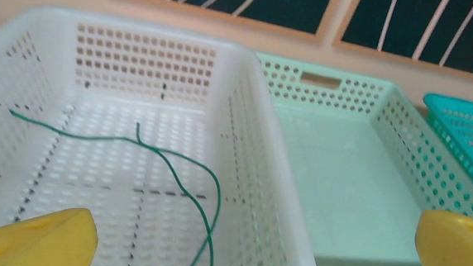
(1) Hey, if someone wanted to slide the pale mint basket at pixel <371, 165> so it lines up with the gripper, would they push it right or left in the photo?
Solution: Left
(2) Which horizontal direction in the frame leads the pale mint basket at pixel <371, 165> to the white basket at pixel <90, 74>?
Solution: Left
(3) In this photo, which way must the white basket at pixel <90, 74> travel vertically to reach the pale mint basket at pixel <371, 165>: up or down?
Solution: Down
